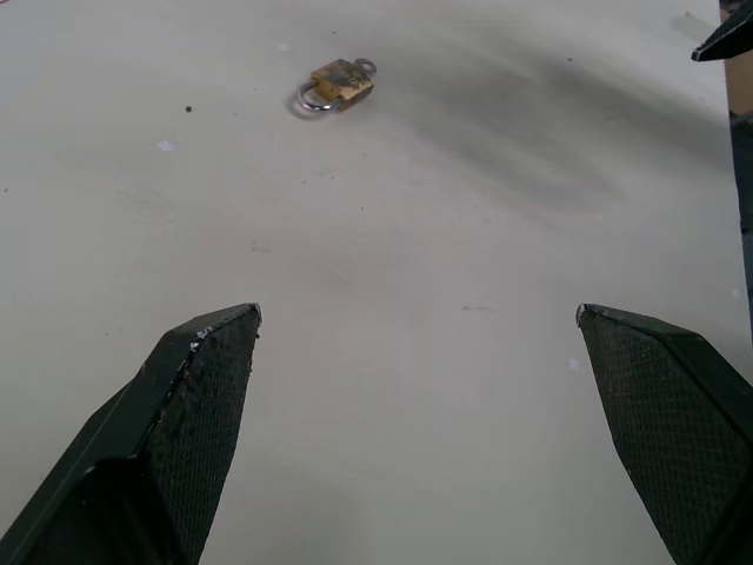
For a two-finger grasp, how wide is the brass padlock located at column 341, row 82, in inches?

0.9 in

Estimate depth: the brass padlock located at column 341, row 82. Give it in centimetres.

22.4 cm

